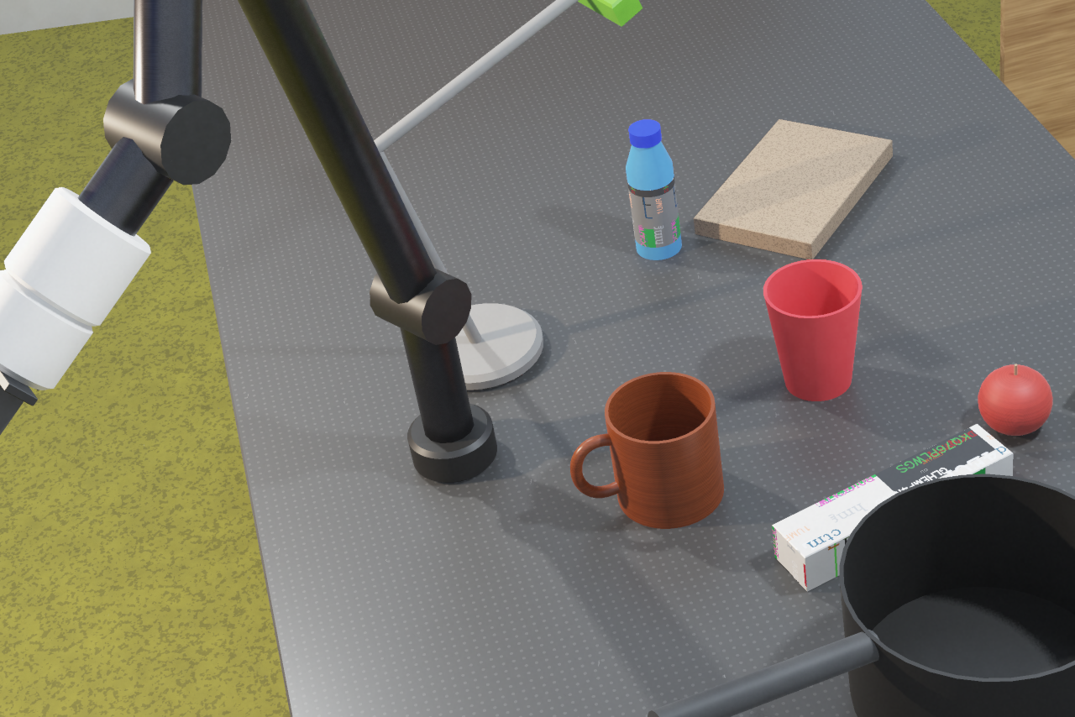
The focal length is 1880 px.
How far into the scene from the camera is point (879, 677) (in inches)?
50.46

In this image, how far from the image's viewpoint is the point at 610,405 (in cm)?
153.4

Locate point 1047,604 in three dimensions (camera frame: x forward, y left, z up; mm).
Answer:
(1413, -383, -185)

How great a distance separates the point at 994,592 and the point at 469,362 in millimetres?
532

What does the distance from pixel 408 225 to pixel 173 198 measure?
209.2 centimetres

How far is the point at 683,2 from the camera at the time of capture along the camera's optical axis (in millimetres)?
2239

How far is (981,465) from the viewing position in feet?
4.89

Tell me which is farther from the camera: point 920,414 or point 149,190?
point 920,414

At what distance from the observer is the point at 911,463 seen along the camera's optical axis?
4.936 feet

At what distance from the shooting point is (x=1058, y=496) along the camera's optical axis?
1350 millimetres

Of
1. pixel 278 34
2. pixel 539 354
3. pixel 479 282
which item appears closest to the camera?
pixel 278 34

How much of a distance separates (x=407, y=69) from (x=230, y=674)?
856 mm

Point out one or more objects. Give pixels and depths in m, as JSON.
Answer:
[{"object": "cup", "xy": [815, 339], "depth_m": 1.585}, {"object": "bottle", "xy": [652, 193], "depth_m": 1.789}]

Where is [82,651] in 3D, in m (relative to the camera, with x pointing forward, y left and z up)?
(2.580, 0.624, -0.401)

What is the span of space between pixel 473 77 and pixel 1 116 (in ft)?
8.08

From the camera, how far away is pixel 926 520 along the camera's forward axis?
1.39m

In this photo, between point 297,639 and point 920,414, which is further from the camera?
point 920,414

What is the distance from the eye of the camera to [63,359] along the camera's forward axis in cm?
122.4
